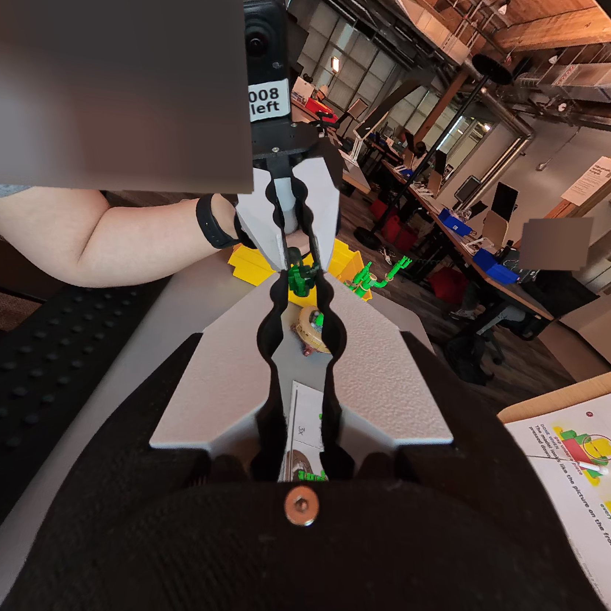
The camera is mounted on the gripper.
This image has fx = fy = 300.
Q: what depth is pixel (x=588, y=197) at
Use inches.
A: Approximately 108.0 in.
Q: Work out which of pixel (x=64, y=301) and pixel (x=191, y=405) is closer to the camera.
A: Pixel (x=191, y=405).
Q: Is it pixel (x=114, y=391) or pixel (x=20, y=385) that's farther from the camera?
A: Pixel (x=114, y=391).
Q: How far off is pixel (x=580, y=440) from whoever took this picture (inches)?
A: Approximately 14.7 in.
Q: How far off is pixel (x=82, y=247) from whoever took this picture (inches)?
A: Approximately 13.7 in.
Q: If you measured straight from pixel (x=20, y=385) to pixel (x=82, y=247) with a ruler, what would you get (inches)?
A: Approximately 6.2 in.
